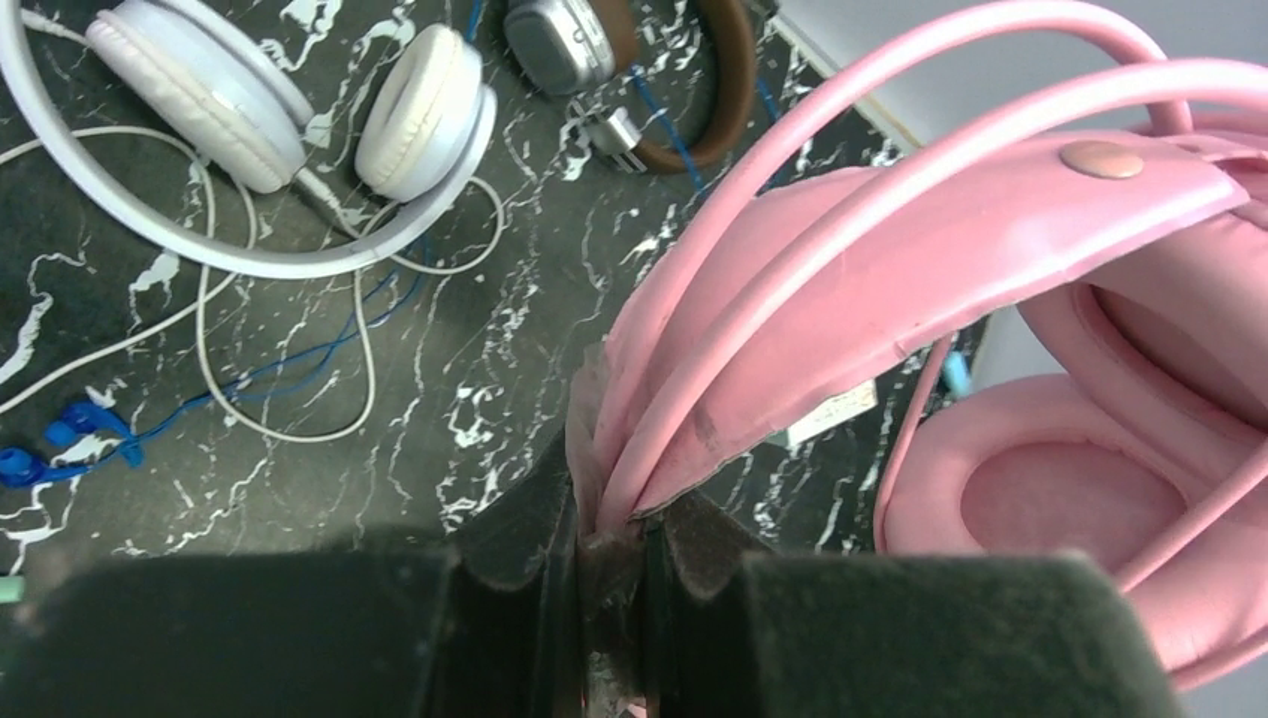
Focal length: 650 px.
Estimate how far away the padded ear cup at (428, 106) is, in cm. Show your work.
Physical size ≈ 8.7 cm
Endpoints: (381, 195), (463, 42)
Apparent size = √((463 − 381)² + (195 − 42)²) = 174 px
Distance = focal length × physical size / apparent size = 650 × 8.7 / 174 = 32.5 cm
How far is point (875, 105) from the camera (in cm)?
59.2
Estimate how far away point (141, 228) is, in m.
0.282
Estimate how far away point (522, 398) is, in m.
0.440
